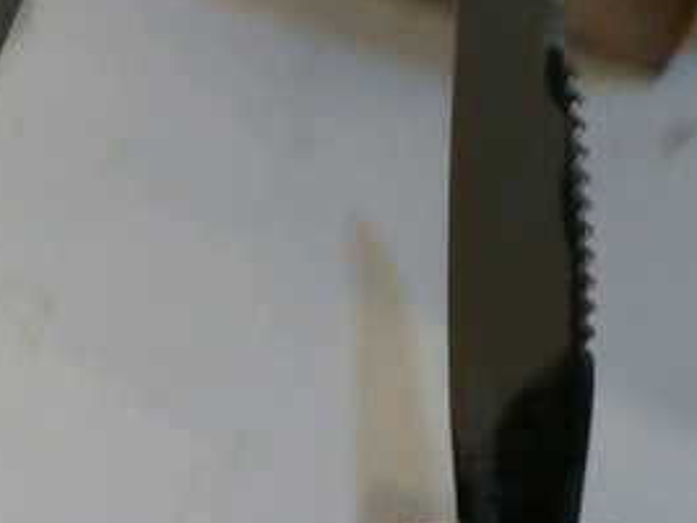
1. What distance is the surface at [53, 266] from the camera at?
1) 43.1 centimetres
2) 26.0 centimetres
1
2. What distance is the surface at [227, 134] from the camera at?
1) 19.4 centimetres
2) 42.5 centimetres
2
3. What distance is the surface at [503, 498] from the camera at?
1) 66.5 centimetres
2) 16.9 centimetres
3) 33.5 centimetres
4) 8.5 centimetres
2
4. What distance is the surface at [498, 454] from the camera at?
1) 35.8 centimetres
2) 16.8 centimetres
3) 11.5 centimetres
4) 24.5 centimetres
2
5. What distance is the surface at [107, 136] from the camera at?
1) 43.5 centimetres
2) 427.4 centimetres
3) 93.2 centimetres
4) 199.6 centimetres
1
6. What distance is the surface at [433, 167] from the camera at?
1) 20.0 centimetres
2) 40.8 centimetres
2
